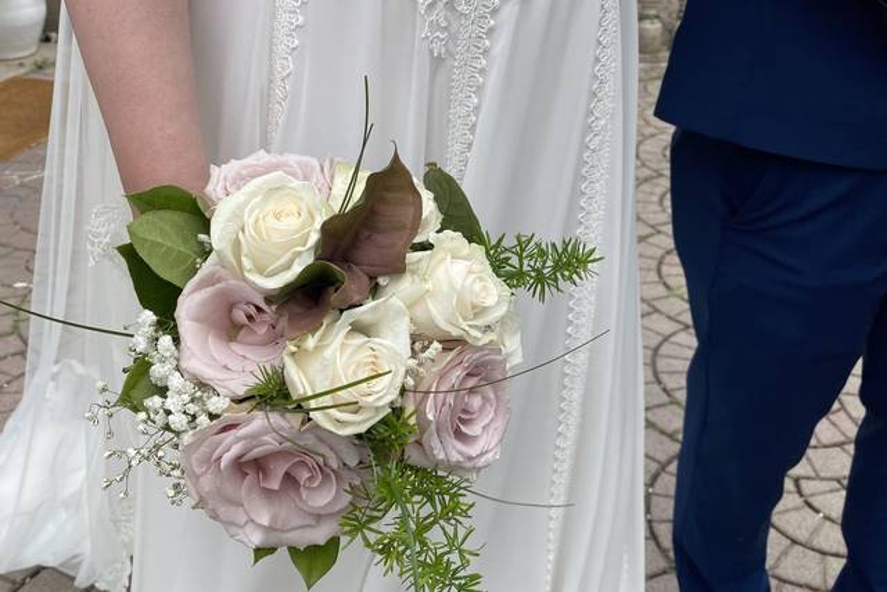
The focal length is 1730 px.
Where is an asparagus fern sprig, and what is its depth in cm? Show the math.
Pixel: (541, 262)
Endpoints: (487, 257), (593, 266)
Apparent size = √((593 - 487)² + (266 - 257)²) = 106 px
True size ≈ 5.8 cm
Depth = focal length × true size / apparent size = 1730 × 5.8 / 106 = 94.7 cm
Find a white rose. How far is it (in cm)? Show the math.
Pixel: (452, 291)
Endpoints: (406, 261), (498, 322)
Apparent size = √((498 - 406)² + (322 - 261)²) = 110 px
True size ≈ 5.4 cm
Depth = focal length × true size / apparent size = 1730 × 5.4 / 110 = 84.9 cm
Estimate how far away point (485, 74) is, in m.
1.075
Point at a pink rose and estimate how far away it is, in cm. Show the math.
Pixel: (270, 479)
Endpoints: (182, 458), (349, 497)
Apparent size = √((349 - 182)² + (497 - 458)²) = 171 px
True size ≈ 8.4 cm
Depth = focal length × true size / apparent size = 1730 × 8.4 / 171 = 85.0 cm
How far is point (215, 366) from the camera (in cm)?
83.5
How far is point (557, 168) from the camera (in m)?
1.152
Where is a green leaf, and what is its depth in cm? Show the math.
Pixel: (453, 204)
Endpoints: (428, 162), (478, 243)
Apparent size = √((478 - 428)² + (243 - 162)²) = 95 px
True size ≈ 5.1 cm
Depth = focal length × true size / apparent size = 1730 × 5.1 / 95 = 92.9 cm
